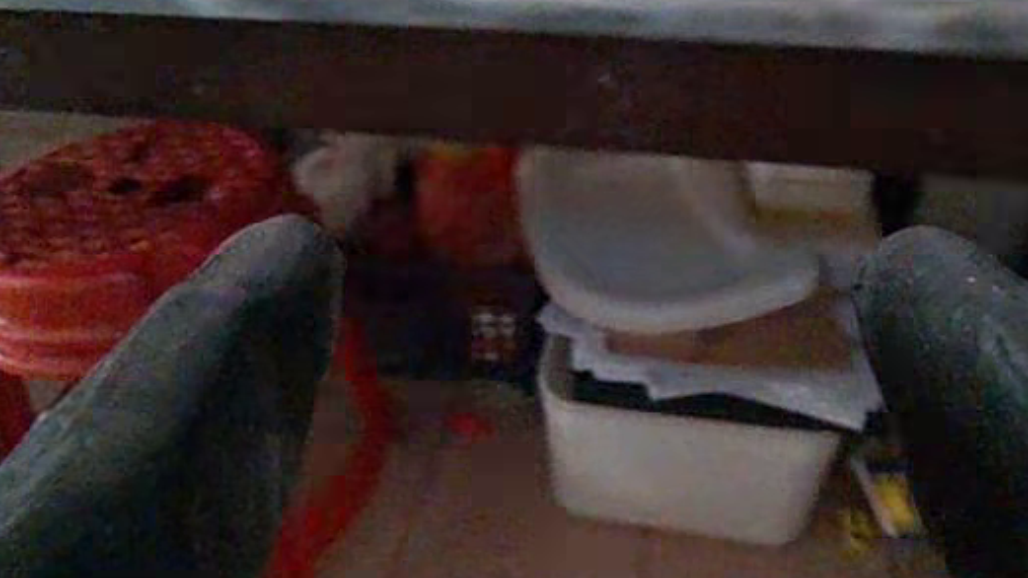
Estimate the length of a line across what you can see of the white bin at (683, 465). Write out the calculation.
Real size ~ 29.3 cm
Edge pixels: (547, 418), (811, 510)
Size in pixels = sqrt((811 - 547)**2 + (510 - 418)**2) = 280 px
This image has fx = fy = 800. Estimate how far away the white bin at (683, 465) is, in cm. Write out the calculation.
Depth = focal length * real size / size in pixels = 800 * 29.3 / 280 = 83.7 cm
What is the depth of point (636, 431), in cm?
80.6
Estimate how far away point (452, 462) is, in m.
0.98
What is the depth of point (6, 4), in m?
0.42
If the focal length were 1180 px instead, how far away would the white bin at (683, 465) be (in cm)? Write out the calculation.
Depth = focal length * real size / size in pixels = 1180 * 29.3 / 280 = 123.5 cm
